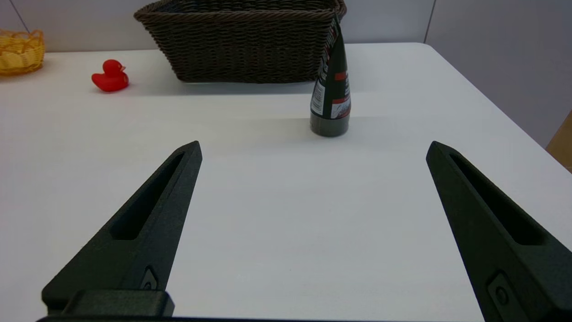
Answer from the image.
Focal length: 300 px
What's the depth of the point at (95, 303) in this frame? I'd say 0.059 m.
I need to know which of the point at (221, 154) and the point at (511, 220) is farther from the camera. I'd go with the point at (221, 154).
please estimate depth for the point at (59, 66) Somewhere near 0.618 m.
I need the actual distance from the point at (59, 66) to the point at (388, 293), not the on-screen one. Looks like 0.793 m.
